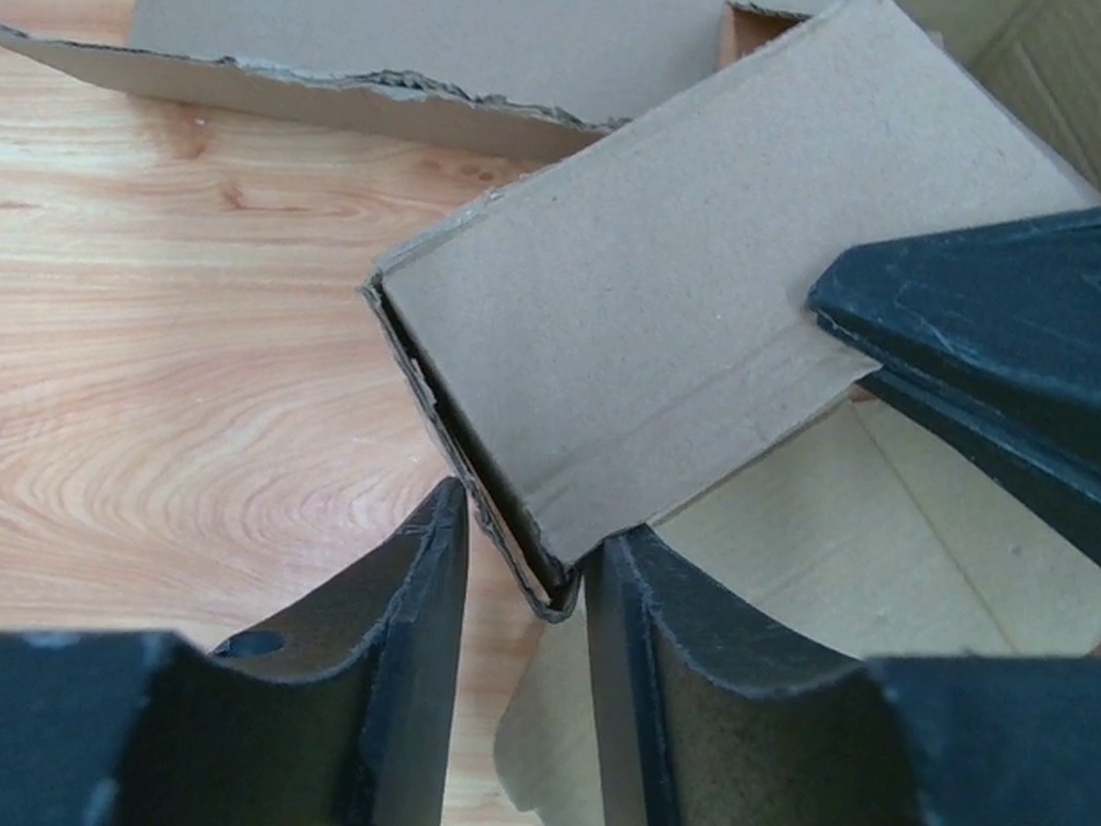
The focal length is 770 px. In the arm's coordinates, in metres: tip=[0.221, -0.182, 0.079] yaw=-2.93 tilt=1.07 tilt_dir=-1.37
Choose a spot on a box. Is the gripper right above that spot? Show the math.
Box: at (614, 353)
Where the gripper would land: (523, 496)
Gap right in the picture ≈ 0.013 m
Gap up in the picture ≈ 0.021 m
Picture right, in the arm's axes = (cos(yaw), sin(yaw)) = (cos(-2.93), sin(-2.93)) = (-0.978, -0.210)
Picture up, in the arm's axes = (-sin(yaw), cos(yaw)) = (0.210, -0.978)
Move = gap right × picture right + gap up × picture up = 0.013 × (-0.978, -0.210) + 0.021 × (0.210, -0.978) = (-0.008, -0.023) m
New position = tip + move = (0.221, -0.182) + (-0.008, -0.023) = (0.213, -0.205) m
Distance to move = √((-0.008)² + (-0.023)²) = 0.024 m
Lined up (within 0.02 m)? 0.024 ≥ 0.02, so no
